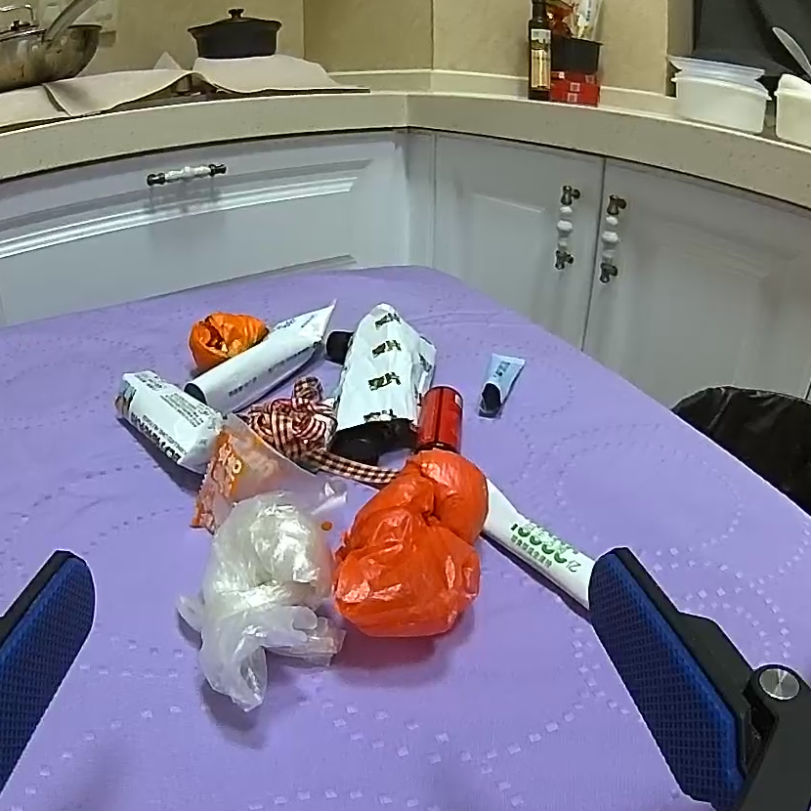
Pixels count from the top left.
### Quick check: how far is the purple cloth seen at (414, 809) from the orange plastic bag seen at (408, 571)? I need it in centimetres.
Best guess: 8.0 centimetres.

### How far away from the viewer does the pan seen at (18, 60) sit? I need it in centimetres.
Around 75.0 centimetres.

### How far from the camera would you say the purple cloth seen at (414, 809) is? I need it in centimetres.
15.1 centimetres from the camera.

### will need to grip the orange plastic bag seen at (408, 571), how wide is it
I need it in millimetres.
Best guess: 49 millimetres.

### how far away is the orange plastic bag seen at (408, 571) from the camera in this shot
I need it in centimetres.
I'd estimate 19.4 centimetres.

